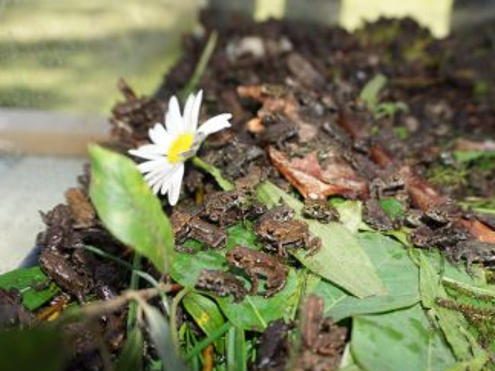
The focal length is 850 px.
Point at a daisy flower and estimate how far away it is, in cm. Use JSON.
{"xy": [175, 144], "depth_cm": 17.9}
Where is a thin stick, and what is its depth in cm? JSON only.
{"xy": [201, 65], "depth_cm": 24.3}
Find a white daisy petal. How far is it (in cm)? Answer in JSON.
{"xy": [175, 184], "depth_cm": 17.0}
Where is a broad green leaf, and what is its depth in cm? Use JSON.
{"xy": [409, 367], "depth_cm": 14.5}
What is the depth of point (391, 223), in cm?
17.3
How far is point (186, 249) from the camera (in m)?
0.16
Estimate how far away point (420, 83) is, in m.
0.25
